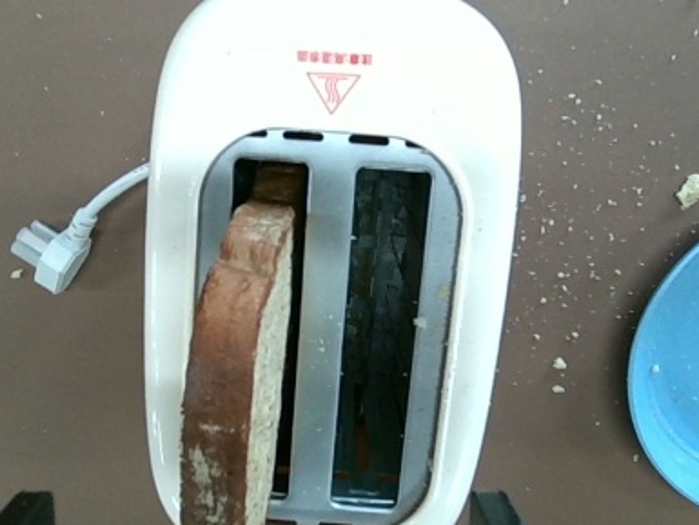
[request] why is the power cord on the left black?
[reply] the power cord on the left is actually white, not black.
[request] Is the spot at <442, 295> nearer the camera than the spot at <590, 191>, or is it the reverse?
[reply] That would be the spot at <442, 295>.
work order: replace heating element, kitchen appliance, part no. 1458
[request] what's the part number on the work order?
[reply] part no. 1458
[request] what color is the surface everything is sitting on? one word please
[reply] brown
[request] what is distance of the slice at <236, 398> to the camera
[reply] It's 18.2 centimeters away.
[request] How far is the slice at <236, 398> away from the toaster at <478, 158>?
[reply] It comes to 11.2 centimeters.
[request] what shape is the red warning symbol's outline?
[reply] a triangle
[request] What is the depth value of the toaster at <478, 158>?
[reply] Its depth is about 23.4 centimeters.
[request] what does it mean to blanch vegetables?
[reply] boil briefly, then cool in ice water
